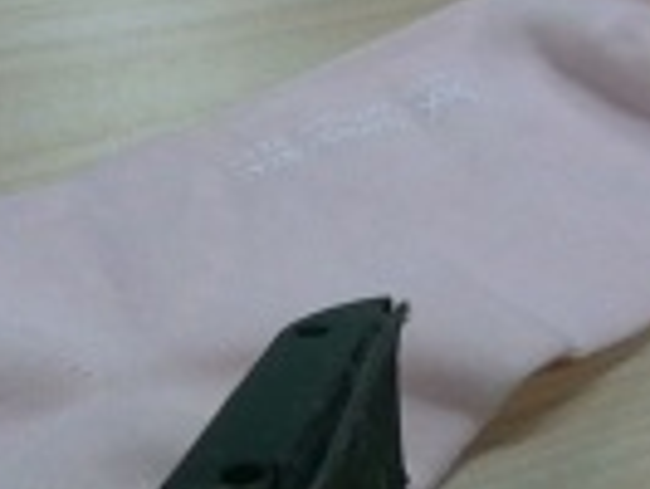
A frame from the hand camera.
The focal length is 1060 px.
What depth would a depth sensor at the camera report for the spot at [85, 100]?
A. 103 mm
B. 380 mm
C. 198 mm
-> C. 198 mm
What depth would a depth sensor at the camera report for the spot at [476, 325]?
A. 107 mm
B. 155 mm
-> B. 155 mm
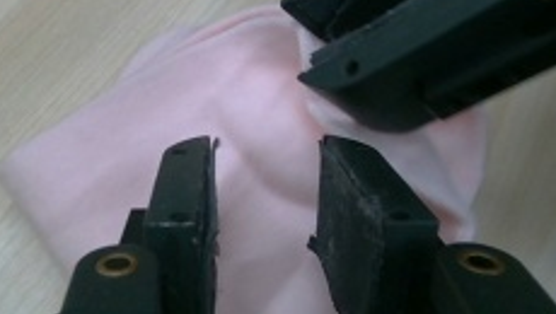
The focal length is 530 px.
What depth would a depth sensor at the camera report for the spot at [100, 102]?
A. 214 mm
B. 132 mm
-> B. 132 mm
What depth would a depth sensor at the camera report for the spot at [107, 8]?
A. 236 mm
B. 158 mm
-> B. 158 mm
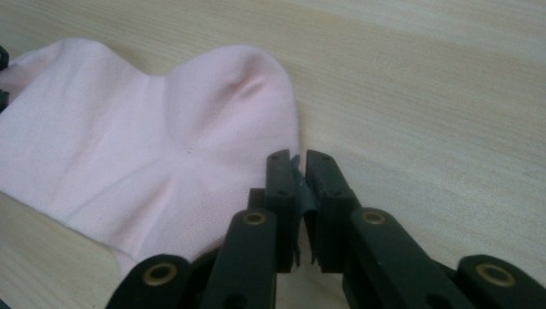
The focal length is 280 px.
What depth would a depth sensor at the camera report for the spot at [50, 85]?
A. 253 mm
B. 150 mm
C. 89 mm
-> B. 150 mm
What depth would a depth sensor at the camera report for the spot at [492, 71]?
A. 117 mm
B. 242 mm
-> A. 117 mm
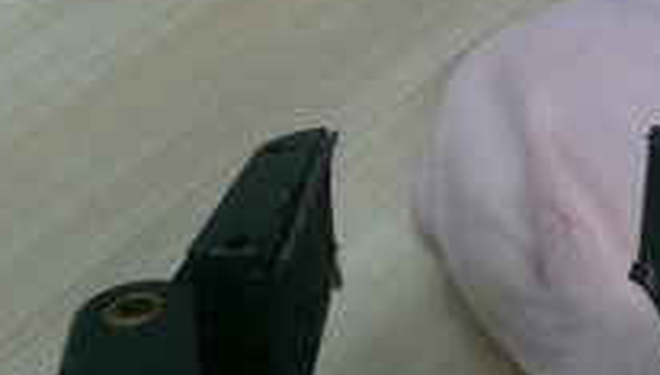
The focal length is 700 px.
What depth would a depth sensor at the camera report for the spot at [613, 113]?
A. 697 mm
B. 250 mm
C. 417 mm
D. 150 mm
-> D. 150 mm
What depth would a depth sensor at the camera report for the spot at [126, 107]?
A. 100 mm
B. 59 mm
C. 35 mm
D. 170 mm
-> D. 170 mm
